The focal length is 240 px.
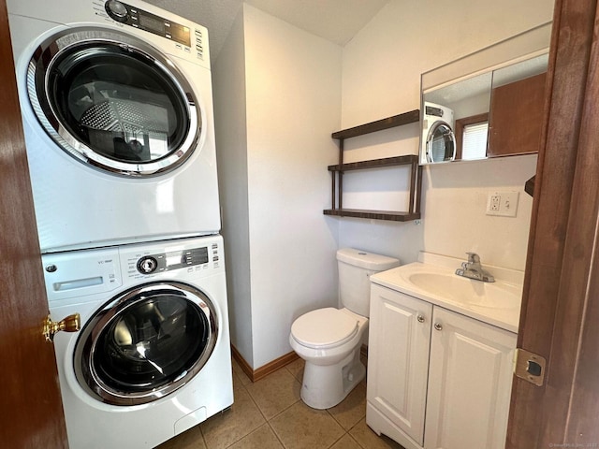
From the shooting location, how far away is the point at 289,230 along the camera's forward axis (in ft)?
5.66

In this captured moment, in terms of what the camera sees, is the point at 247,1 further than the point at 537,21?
Yes

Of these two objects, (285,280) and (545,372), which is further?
(285,280)

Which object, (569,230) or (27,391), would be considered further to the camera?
(27,391)

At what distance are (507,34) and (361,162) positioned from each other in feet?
2.87

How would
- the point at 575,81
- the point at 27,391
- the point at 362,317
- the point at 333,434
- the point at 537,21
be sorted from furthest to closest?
the point at 362,317 → the point at 333,434 → the point at 537,21 → the point at 27,391 → the point at 575,81

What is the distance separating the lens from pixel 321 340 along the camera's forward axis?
134 cm

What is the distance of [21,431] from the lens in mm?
442

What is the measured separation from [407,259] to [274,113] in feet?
4.14

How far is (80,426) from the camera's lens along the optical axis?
3.04ft

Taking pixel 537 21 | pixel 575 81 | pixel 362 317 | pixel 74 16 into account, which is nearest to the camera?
pixel 575 81

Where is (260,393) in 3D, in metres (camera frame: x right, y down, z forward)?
(-0.25, 1.08, 1.56)

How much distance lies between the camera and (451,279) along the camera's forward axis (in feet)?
4.16

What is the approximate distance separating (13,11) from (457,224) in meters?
1.93

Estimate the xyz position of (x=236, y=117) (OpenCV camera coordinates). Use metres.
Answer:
(-0.41, -0.69, 1.57)

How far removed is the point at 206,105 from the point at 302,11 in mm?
955

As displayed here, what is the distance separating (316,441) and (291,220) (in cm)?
125

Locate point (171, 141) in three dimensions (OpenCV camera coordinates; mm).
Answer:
(-551, -357, 1055)

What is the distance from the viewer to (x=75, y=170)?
0.86 m

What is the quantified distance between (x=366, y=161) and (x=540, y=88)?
0.85 meters

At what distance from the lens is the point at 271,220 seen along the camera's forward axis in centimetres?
163

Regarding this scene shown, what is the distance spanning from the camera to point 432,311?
994 millimetres

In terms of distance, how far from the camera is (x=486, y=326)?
0.85 metres
